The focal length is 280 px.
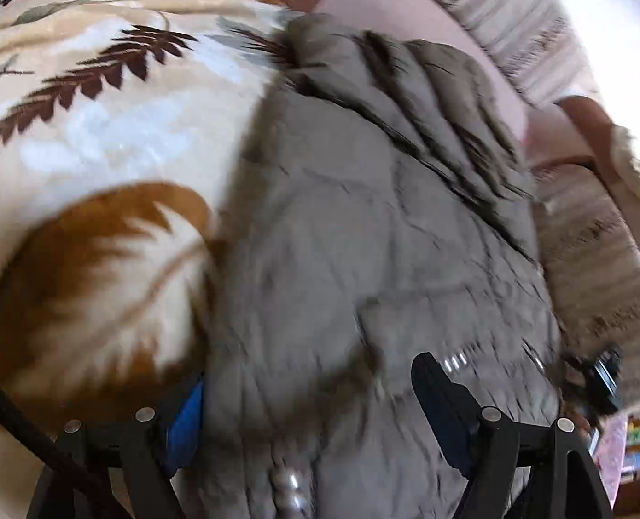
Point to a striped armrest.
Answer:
(599, 267)

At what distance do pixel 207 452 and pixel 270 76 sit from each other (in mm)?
270

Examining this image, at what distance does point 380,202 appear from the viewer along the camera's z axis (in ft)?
0.593

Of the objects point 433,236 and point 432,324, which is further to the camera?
point 433,236

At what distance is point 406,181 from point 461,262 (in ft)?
0.275

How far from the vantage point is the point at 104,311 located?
9.0 cm

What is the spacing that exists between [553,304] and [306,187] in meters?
0.765

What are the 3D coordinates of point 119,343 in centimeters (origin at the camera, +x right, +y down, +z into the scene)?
(-8.1, 3.2, 8.9)

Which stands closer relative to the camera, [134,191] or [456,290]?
[134,191]

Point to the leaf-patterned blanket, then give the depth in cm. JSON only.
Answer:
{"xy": [91, 166], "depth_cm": 10.4}

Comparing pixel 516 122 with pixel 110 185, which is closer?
pixel 110 185

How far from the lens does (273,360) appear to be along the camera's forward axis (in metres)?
0.105

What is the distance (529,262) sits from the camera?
1.252ft

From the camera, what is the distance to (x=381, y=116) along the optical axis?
0.691 ft

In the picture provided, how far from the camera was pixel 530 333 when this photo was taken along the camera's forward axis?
0.286 m

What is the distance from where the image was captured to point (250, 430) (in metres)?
0.088

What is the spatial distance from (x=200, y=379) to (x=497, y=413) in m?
0.100

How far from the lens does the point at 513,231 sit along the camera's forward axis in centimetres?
35.3

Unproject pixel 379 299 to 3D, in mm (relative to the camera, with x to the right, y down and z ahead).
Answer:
(32, 21, 148)
